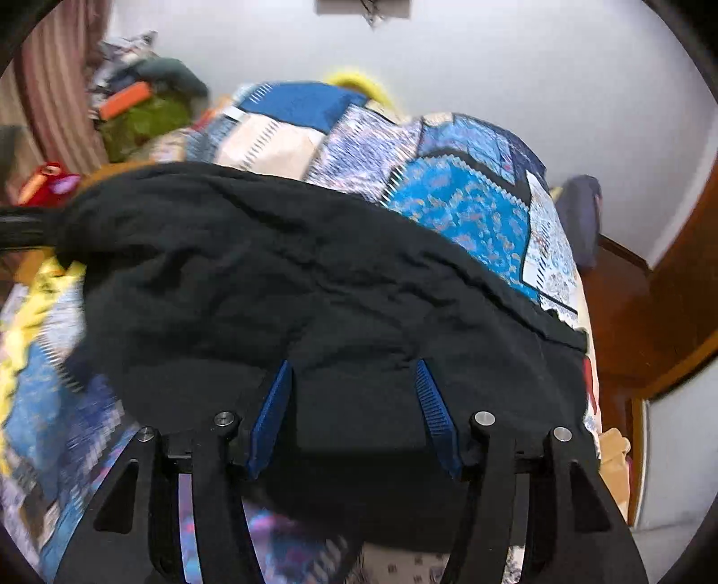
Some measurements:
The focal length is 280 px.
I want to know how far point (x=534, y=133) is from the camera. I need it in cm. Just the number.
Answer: 87.9
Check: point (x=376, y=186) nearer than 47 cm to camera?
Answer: Yes
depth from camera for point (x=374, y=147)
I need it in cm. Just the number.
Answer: 44.2
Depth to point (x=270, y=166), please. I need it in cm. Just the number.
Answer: 42.5
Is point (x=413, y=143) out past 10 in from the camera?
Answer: Yes
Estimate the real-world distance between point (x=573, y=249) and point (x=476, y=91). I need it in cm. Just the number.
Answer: 80.8
